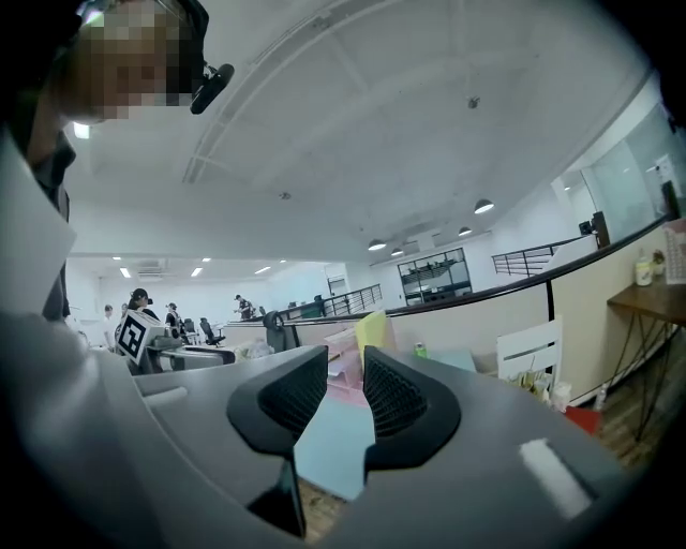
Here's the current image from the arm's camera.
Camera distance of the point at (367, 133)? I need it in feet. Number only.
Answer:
7.6
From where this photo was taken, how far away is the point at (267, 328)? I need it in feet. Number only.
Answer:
4.9
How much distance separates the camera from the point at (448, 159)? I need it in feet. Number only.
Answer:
10.1
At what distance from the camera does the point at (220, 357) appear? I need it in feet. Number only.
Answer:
0.6
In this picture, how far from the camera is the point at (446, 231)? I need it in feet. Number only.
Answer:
20.7
